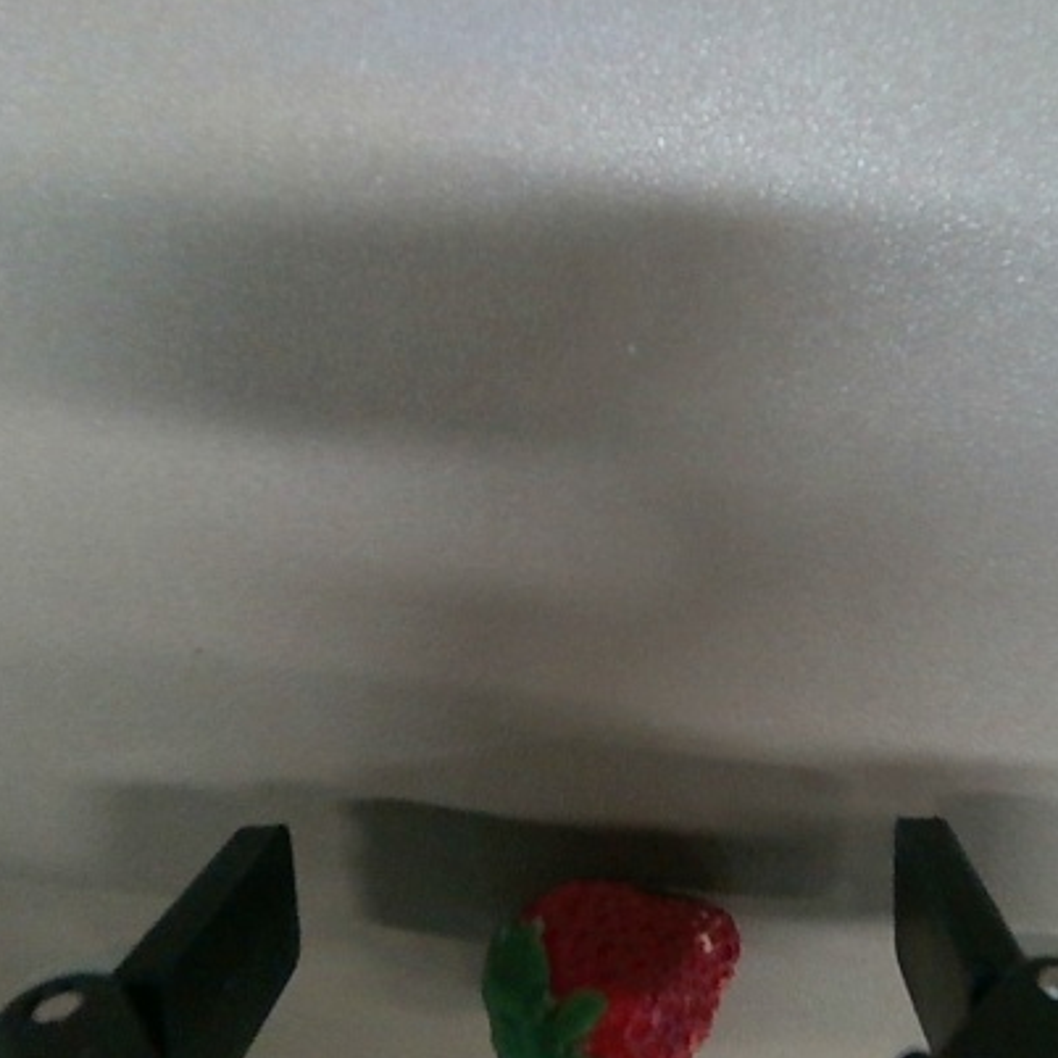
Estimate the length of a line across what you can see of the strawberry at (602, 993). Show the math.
Actual size ≈ 3.4 cm
Endpoints: (482, 993), (719, 993)
Apparent size = 719 - 482 = 237 px
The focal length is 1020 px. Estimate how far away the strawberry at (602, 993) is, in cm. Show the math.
Depth = focal length · actual size / apparent size = 1020 · 3.4 / 237 = 14.6 cm
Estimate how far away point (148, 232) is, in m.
0.13
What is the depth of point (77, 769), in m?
0.15
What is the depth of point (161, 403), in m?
0.14
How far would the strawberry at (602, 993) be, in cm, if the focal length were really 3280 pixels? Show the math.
Depth = focal length · actual size / apparent size = 3280 · 3.4 / 237 = 47.1 cm
